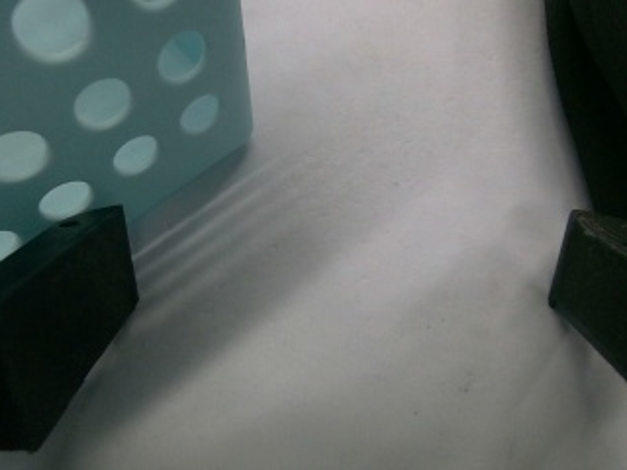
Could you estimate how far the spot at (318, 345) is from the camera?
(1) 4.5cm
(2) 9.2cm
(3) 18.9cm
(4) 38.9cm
(2) 9.2cm

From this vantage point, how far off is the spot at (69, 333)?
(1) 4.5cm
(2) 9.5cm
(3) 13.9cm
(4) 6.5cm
(4) 6.5cm

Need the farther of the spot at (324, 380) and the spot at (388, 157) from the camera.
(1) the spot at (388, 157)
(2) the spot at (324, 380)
(1) the spot at (388, 157)

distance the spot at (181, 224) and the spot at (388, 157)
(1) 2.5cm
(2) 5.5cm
(2) 5.5cm

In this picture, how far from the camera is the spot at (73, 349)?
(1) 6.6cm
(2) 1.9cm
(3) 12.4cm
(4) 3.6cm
(1) 6.6cm

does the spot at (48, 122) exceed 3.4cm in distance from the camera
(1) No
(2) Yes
(2) Yes

